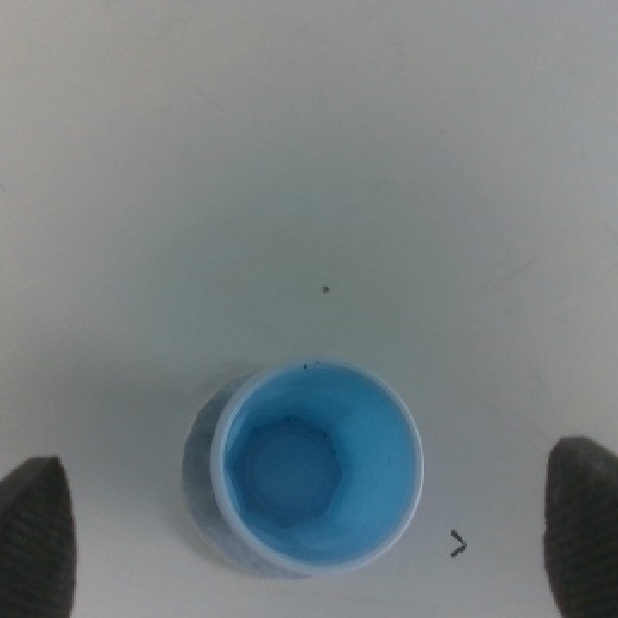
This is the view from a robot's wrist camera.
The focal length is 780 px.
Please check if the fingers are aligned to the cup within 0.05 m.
no
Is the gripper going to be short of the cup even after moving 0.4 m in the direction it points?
no
